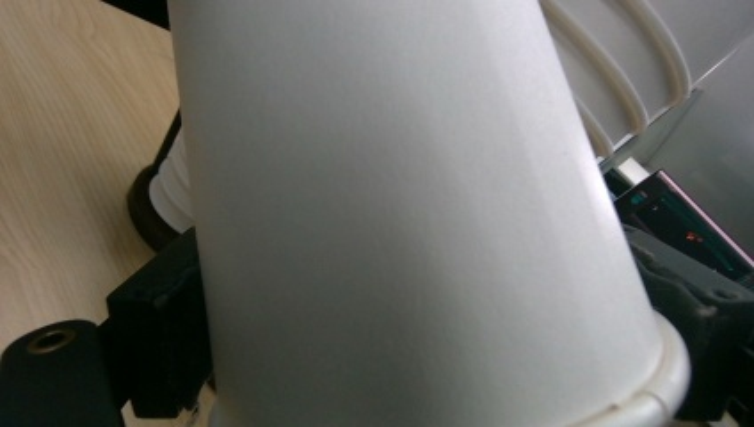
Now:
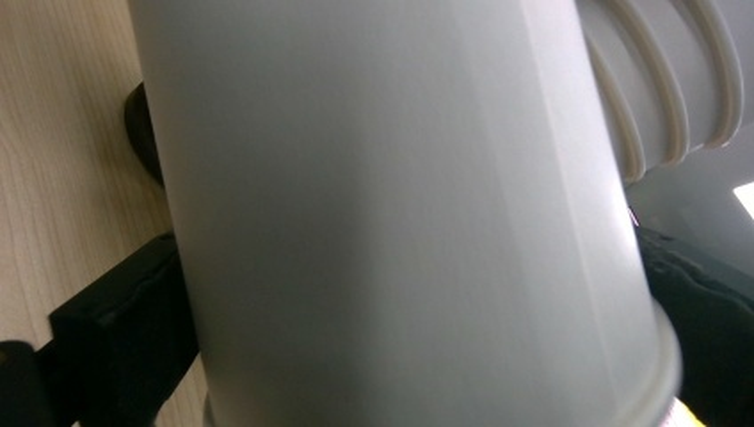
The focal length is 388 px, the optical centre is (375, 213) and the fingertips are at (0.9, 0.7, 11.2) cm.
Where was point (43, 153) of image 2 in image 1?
[59, 261]
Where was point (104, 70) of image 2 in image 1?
[103, 171]
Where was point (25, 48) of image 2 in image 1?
[32, 171]
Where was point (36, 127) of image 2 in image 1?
[49, 238]
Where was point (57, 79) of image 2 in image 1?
[63, 190]
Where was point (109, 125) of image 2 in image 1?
[115, 220]
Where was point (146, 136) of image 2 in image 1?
[150, 221]
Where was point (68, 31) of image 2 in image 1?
[67, 144]
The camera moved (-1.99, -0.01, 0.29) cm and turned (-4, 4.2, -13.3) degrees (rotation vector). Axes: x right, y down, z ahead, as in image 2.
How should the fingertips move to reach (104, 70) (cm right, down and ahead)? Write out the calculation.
Same point in image 1: (103, 171)
Lens distortion: small
Without the rotation = (103, 171) rotated by (4, -4.2, 13.3) degrees = (75, 71)
Disparity in x = 75 - 104 = -29 px
Pixels from centre = 75 - 375 = -300 px
Depth = (focal length * move right - pixels from centre * move ahead) / disparity = (388 * (-1.99) - (-300) * 0.29) / (-29) = (-772.12 - (-87)) / (-29) = -685.12 / (-29) = 23.6 cm
Right of the camera ≈ -16.7 cm
Down from the camera ≈ -8.8 cm
From the fingertips = (right, down, depth) - fingertips = (-16.7, -8.8, 23.6) - (0.9, 0.7, 11.2) = (-17.6, -9.5, 12.4) cm
Would closing now pinch that exact spot? no
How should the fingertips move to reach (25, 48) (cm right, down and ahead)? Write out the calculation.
Same point in image 1: (32, 171)
Lens distortion: small, but the shift is too small to rely on once the turn is undone
Estimated depth ≈ 20.2 cm
Right of the camera ≈ -18.4 cm
Down from the camera ≈ -8.6 cm
From the fingertips = (right, down, depth) - fingertips = (-18.4, -8.6, 20.2) - (0.9, 0.7, 11.2) = (-19.3, -9.3, 9.0) cm
Would closing now pinch that exact spot? no
